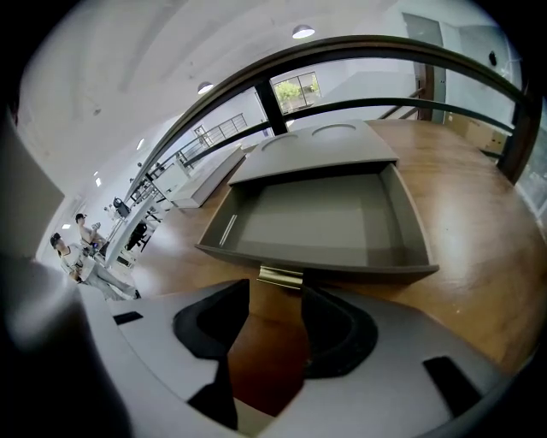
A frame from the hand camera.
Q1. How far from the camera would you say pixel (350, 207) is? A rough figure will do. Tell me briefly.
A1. About 13cm from the camera.

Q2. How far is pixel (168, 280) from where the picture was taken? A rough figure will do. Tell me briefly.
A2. It's roughly 19cm from the lens.

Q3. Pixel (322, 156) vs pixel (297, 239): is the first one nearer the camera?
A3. no

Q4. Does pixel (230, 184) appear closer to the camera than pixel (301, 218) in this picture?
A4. no

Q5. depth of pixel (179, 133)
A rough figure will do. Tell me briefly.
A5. Pixel (179, 133) sits about 54cm away.

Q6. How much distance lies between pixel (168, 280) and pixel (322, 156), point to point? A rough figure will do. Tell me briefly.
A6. Looks like 33cm.

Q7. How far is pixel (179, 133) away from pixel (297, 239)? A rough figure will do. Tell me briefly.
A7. My estimate is 85cm.

